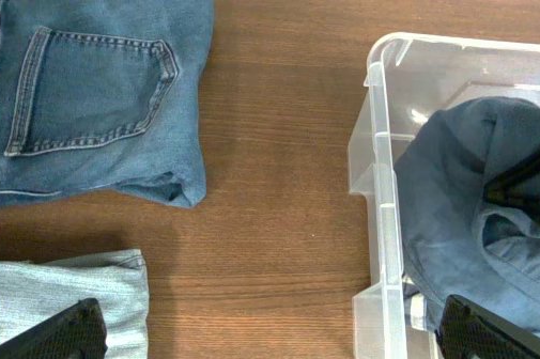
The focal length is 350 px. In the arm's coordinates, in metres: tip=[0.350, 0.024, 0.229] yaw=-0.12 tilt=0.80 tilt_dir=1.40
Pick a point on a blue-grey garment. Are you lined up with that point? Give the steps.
Blue-grey garment: pixel (66, 75)
Going straight down, the gripper lands at: (262, 315)
Error right in the image ~ -0.200 m
Error up in the image ~ 0.222 m
Image right, in the arm's axes = (cos(yaw), sin(yaw)) = (cos(-0.12), sin(-0.12)) = (0.993, -0.120)
Image up, in the arm's axes = (-sin(yaw), cos(yaw)) = (0.120, 0.993)
Move = error right * image right + error up * image up = -0.200 * (0.993, -0.120) + 0.222 * (0.120, 0.993) = (-0.172, 0.244) m
Target = tip + move = (0.350, 0.024) + (-0.172, 0.244) = (0.178, 0.268) m
Length of the move = sqrt((-0.172)**2 + 0.244**2) = 0.299 m
Lined up (within 0.02 m)? 0.299 >= 0.02, so no
